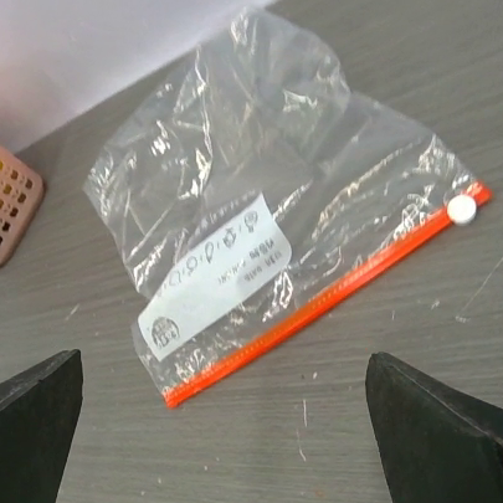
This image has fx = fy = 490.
Could you tell me how far to the left or right the bag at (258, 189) is from the fingers? Tell me briefly. Answer: Looks like 2.2 cm right.
How far is the orange strip from my fingertips? Tell me briefly. Answer: The gap is 21.2 cm.
Would the bag remain out ahead of the end effector after it moves 30 cm forward? Return a boolean. Answer: false
